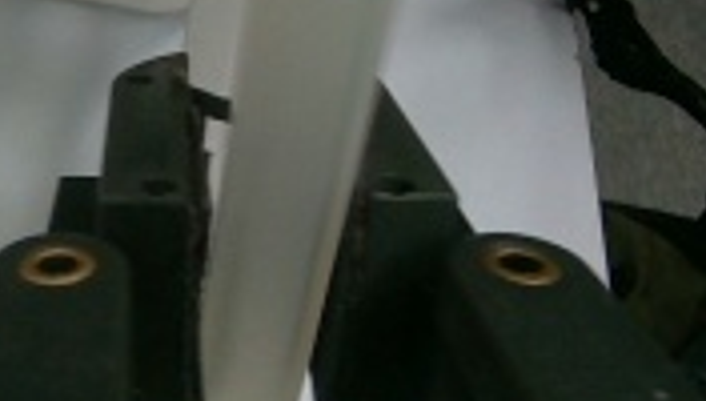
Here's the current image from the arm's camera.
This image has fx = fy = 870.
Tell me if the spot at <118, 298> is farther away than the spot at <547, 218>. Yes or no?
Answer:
No
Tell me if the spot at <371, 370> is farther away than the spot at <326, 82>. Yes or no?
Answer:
Yes
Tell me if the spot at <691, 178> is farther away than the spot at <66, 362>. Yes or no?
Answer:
Yes
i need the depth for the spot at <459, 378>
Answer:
3.1 inches
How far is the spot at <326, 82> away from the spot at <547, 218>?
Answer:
8.8 inches
